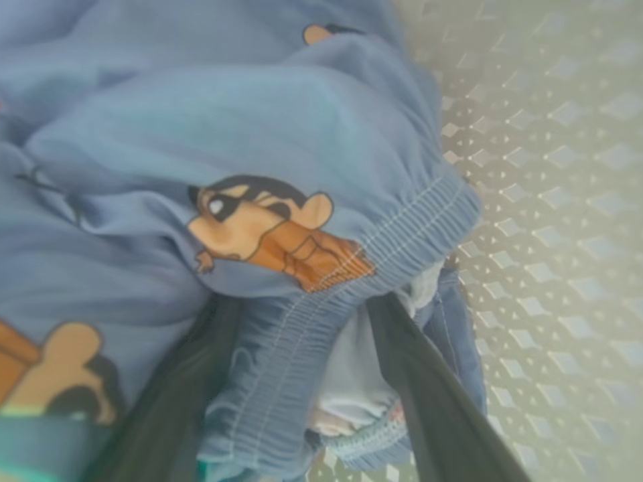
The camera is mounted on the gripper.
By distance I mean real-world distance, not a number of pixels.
Calculate the distance from the spot at pixel x=539, y=116 to the spot at pixel x=602, y=135.
Answer:
Around 4.5cm
If you measured straight from the basket near x=554, y=201 to the spot at pixel x=546, y=179 with a ruler, what would you get?
Answer:
Around 1.4cm
So is the spot at pixel x=539, y=116 further from the camera than 30cm, would you say? Return a boolean.
Answer:
False
